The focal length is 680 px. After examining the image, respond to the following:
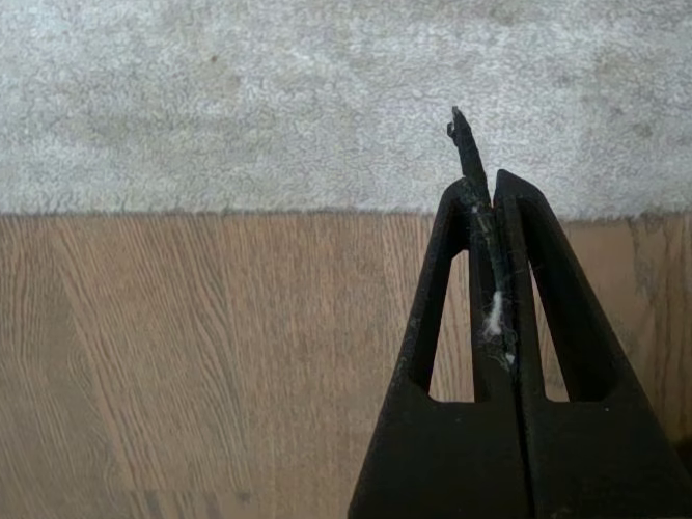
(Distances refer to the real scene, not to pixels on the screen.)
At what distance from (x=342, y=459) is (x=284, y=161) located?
0.274 metres

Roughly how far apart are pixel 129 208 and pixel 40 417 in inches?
9.41

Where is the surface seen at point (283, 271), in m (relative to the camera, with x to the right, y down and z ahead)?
(-0.044, 0.009, 0.520)

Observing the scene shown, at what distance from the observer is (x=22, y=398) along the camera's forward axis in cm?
62.3

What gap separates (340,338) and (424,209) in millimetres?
136

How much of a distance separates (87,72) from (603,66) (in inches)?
13.09

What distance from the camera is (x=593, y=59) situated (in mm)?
401

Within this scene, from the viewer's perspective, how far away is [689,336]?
498 mm

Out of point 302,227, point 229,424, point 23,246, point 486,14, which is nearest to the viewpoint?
point 486,14

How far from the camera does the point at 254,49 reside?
1.436 feet

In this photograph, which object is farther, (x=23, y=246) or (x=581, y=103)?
(x=23, y=246)

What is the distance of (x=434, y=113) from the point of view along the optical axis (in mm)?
437

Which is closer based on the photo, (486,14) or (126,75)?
(486,14)

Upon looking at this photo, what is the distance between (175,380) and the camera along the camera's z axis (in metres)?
0.584

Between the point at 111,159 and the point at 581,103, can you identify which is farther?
the point at 111,159

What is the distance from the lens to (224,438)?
0.606 meters

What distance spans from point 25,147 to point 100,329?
155 mm

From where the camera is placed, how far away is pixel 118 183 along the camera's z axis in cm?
49.7

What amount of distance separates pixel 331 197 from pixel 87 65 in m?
0.179

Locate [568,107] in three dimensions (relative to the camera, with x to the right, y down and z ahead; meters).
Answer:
(0.143, -0.097, 0.416)

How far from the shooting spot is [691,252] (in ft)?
1.531

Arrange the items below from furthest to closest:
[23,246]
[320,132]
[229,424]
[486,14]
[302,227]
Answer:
[229,424] > [23,246] > [302,227] > [320,132] > [486,14]

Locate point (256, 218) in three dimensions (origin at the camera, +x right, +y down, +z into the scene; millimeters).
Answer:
(-61, -30, 501)
